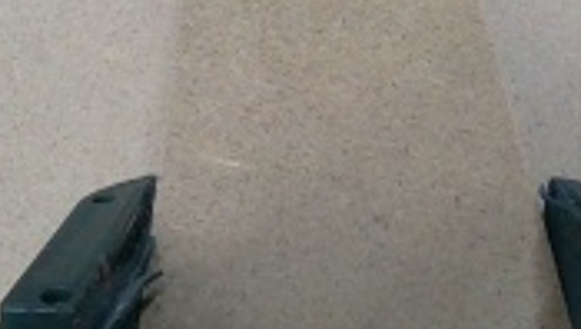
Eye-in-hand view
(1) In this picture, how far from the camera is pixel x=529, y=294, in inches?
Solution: About 3.2 inches.
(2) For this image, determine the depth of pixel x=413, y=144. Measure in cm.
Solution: About 9.0 centimeters.
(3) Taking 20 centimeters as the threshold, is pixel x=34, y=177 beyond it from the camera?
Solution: No.
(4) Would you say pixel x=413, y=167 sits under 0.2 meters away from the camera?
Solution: Yes.
